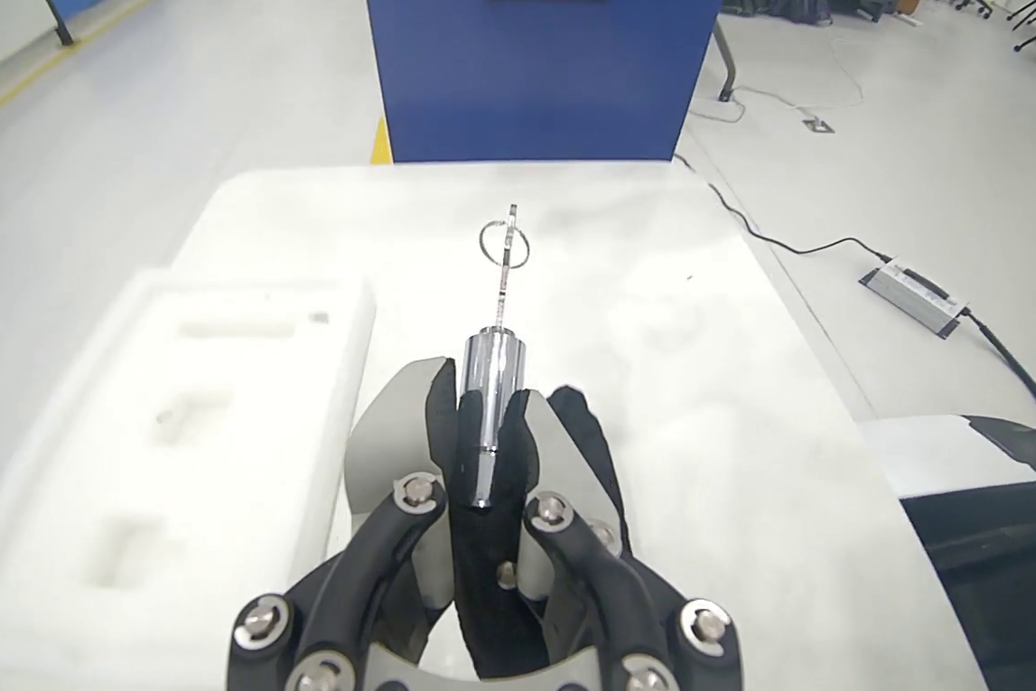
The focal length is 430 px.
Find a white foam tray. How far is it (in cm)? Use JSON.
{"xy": [174, 480], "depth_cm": 26.1}
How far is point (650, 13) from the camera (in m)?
0.468
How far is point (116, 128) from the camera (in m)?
1.934
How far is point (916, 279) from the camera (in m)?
1.233
